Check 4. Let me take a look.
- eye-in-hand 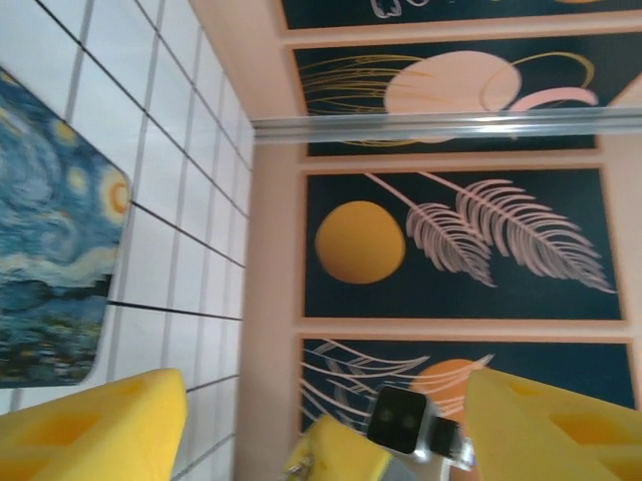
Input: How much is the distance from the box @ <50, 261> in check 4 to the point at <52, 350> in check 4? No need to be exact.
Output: ~4 cm
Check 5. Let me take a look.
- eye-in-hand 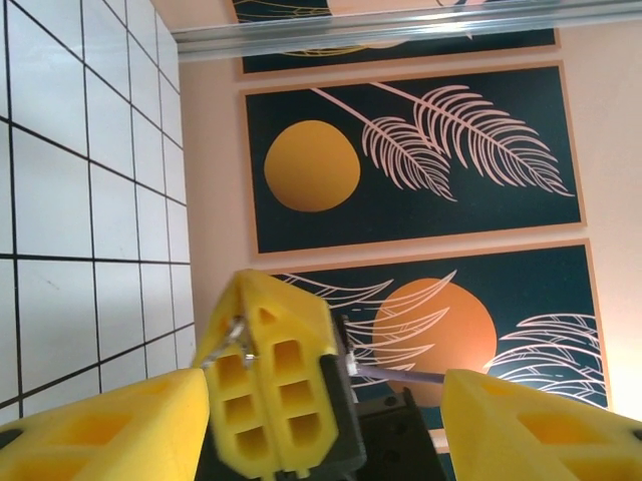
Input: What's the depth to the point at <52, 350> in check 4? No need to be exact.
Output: ~19 cm
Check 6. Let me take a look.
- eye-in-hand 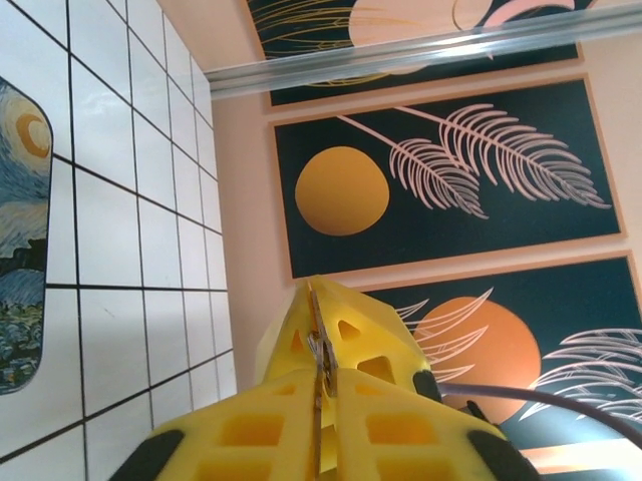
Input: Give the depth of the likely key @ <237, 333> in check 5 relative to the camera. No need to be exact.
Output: ~12 cm
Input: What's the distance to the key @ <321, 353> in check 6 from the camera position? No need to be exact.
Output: ~10 cm
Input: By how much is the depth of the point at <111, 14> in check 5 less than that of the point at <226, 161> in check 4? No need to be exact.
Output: 20 cm
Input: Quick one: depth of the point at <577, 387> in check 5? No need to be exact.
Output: ~72 cm
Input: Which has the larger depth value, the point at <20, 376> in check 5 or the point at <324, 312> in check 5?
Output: The point at <20, 376> in check 5
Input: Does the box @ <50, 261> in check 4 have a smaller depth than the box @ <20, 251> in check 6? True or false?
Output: False
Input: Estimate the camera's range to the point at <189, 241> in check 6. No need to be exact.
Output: ~55 cm
